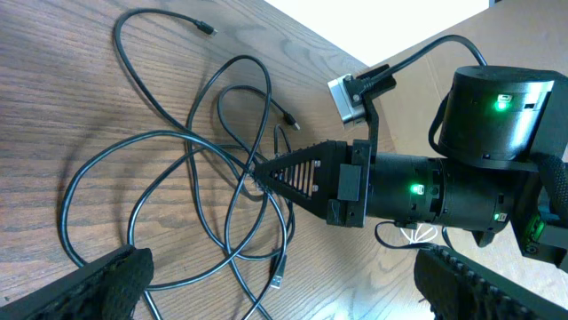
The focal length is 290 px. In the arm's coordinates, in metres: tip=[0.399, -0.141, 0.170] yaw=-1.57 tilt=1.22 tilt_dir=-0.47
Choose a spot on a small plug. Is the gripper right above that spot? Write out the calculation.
Small plug: pixel (288, 118)
Spot straight below the gripper: (75, 292)
Gap right in the image ≈ 0.208 m
Gap up in the image ≈ 0.272 m
Image right, in the arm's axes = (cos(yaw), sin(yaw)) = (cos(-1.57), sin(-1.57)) = (0.001, -1.000)
Image up, in the arm's axes = (-sin(yaw), cos(yaw)) = (1.000, 0.001)
Move = gap right * image right + gap up * image up = 0.208 * (0.001, -1.000) + 0.272 * (1.000, 0.001) = (0.272, -0.208) m
New position = tip + move = (0.399, -0.141) + (0.272, -0.208) = (0.671, -0.349) m
Length of the move = sqrt(0.272^2 + (-0.208)^2) = 0.342 m
Lined up (within 0.02 m)? 0.342 >= 0.02, so no
